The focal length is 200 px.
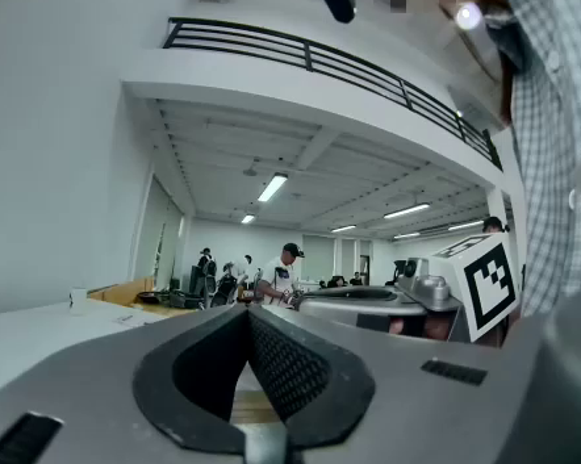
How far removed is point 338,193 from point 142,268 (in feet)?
12.99

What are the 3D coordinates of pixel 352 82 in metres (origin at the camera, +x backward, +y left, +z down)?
(-1.973, -0.816, -1.707)

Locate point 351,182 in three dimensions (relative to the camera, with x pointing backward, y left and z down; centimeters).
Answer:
(-350.6, -110.6, -86.6)

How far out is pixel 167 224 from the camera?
12.644 feet

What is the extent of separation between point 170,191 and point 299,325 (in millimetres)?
4117

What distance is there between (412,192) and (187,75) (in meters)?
4.22

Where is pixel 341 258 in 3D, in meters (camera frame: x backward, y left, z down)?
(-5.926, -1.482, 0.771)

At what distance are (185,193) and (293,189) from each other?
7.666 ft

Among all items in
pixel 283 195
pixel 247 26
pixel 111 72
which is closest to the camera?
pixel 111 72

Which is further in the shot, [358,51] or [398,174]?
[398,174]

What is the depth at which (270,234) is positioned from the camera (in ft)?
19.24

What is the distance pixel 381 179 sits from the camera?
335.8cm

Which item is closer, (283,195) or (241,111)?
(241,111)

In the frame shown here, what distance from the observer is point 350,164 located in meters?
2.91

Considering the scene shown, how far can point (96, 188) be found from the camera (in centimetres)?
97.2

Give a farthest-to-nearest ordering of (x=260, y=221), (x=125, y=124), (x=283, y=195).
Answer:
(x=260, y=221) → (x=283, y=195) → (x=125, y=124)

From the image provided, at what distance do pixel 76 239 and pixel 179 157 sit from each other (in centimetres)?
221.1

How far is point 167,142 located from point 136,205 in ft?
3.17

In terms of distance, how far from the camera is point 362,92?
1.71m

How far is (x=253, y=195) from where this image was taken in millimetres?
4304

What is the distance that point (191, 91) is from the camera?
3.864 feet

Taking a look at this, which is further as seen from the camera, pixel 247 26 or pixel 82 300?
pixel 247 26

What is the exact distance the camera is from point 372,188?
3.75m
